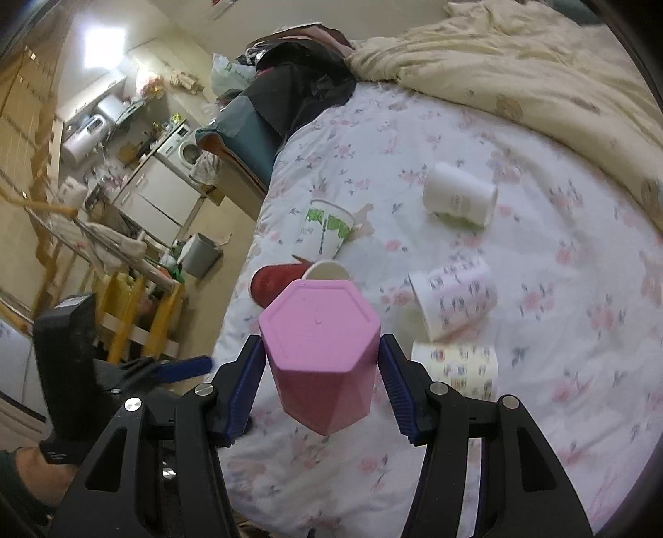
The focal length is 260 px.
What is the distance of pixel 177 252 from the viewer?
2.070 meters

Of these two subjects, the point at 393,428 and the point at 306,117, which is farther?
the point at 306,117

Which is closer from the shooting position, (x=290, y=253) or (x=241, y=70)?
(x=290, y=253)

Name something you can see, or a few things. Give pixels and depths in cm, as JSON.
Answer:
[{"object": "floral bedsheet", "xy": [456, 137], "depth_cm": 35.6}]

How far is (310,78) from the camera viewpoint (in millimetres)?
809

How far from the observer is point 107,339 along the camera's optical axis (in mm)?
1275

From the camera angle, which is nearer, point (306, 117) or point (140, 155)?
point (306, 117)

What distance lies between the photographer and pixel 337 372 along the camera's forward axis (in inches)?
3.88

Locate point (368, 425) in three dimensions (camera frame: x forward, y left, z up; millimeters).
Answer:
(219, -47, -149)

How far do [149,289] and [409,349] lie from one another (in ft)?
6.464

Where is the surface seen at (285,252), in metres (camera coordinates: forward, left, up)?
(0.415, 0.059, 0.037)

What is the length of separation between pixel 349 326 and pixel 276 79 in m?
0.872

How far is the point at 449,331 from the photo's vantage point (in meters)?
0.200

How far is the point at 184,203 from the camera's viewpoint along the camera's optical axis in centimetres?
237.0

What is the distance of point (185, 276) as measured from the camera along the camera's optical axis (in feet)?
5.780

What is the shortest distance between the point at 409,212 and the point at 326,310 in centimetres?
26.6

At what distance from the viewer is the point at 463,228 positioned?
27.5 cm

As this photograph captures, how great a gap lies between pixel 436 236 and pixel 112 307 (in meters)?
1.980
